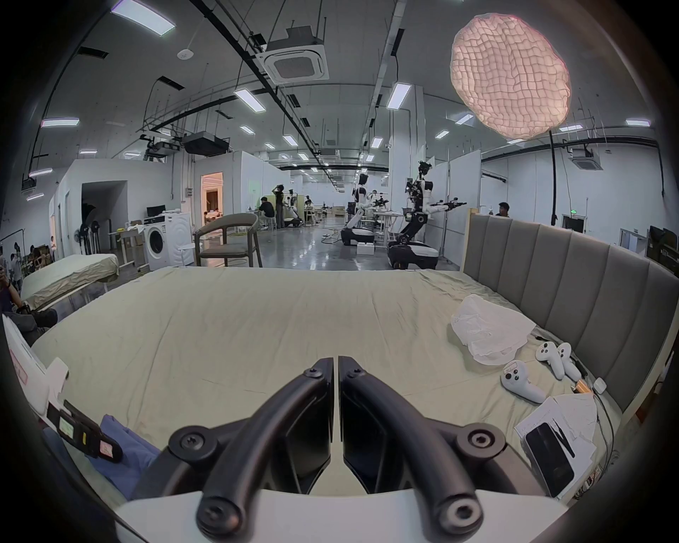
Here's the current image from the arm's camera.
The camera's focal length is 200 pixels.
Need depth of the spot at x=418, y=406 from the camera. Roughly is fine. Tell me briefly.
=> Close to 298 mm.
Say how far the spot at x=244, y=301 is from the spot at x=418, y=406. Roughly is fine. Answer in a sentence.
=> I get 627 mm.
The spot at x=244, y=301 — depth? Roughly is fine. Answer in a sentence.
=> The camera is 668 mm from the spot at x=244, y=301.
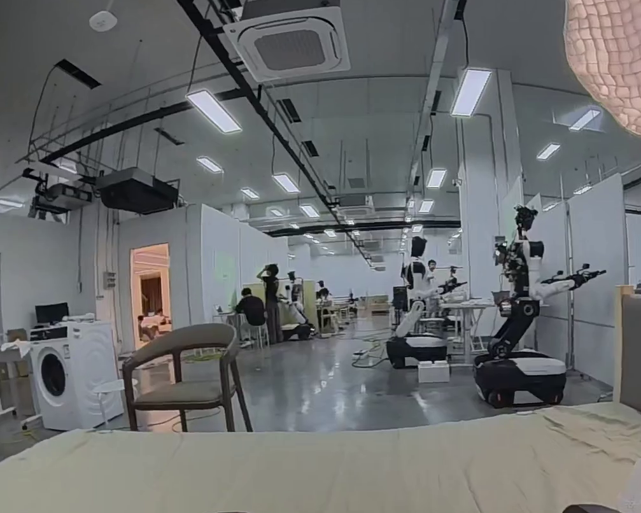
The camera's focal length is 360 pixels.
Need depth of the spot at x=128, y=214 from the camera. Roughly is fine. Tell me briefly.
=> Close to 7808 mm.
Say how far the spot at x=605, y=293 is from the spot at x=384, y=61. Roughly is fine. Answer in a sentence.
=> I get 5377 mm.
The spot at x=165, y=391 — depth? Roughly is fine. Answer in a sentence.
=> The camera is 1738 mm from the spot at x=165, y=391.
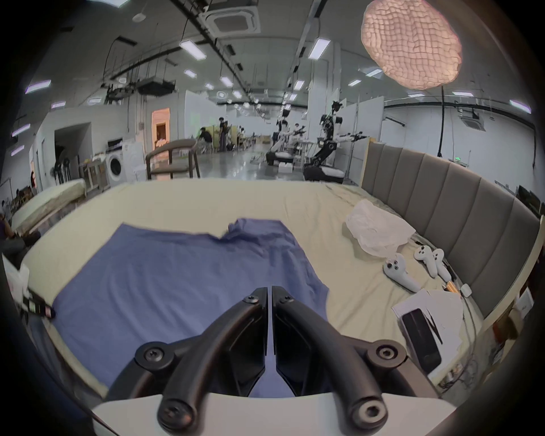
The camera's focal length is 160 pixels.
Need depth of the spot at x=397, y=304 from the camera. Roughly is fine. Tell me briefly.
=> Close to 267 mm.
Say how far the spot at x=251, y=282 is from the spot at x=397, y=304. Roughly is fine. Answer in a sentence.
=> I get 349 mm.
The spot at x=251, y=282 — depth? Roughly is fine. Answer in a sentence.
=> The camera is 330 mm from the spot at x=251, y=282.
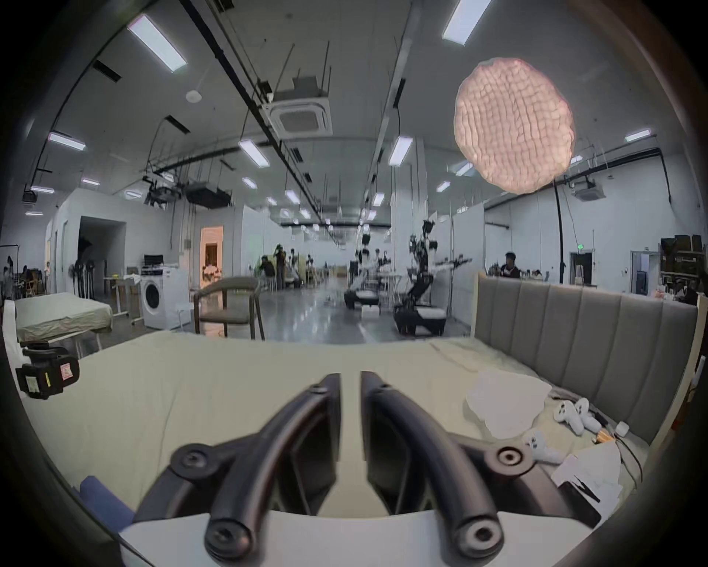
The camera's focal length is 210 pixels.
Need depth of the spot at x=389, y=136 from the camera. Roughly is fine. Tell me briefly.
=> Close to 5463 mm.
Say how far the spot at x=419, y=275 is from the spot at x=333, y=103. Roughly is fine. Answer in a sentence.
=> I get 4785 mm.
The spot at x=253, y=260 — depth? Roughly is fine. Answer in a sentence.
=> The camera is 6938 mm from the spot at x=253, y=260.
